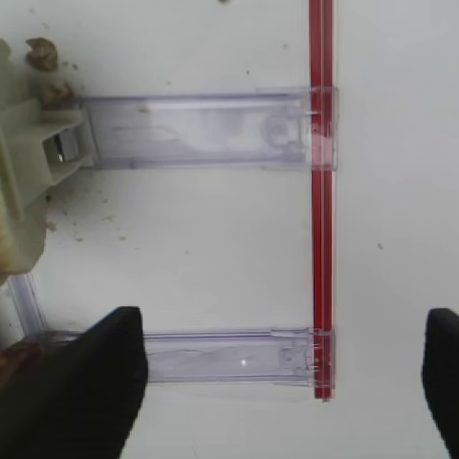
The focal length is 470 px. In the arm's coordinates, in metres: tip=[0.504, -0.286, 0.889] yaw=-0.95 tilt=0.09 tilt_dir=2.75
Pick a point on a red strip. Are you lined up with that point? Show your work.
Red strip: at (320, 191)
Going straight down, the gripper lands at: (303, 179)
Offset right in the picture ≈ 0.009 m
Offset up in the picture ≈ -0.006 m
Picture right, in the arm's axes = (cos(yaw), sin(yaw)) = (cos(-0.95), sin(-0.95)) = (0.582, -0.813)
Picture up, in the arm's axes = (-sin(yaw), cos(yaw)) = (0.813, 0.582)
Move = offset right × picture right + offset up × picture up = 0.009 × (0.582, -0.813) + (-0.006) × (0.813, 0.582) = (0.000, -0.011) m
Target = tip + move = (0.504, -0.286) + (0.000, -0.011) = (0.504, -0.297) m
Distance to move = √(0.000² + (-0.011)²) = 0.011 m
Lined up (within 0.02 m)? 0.011 < 0.02, so yes
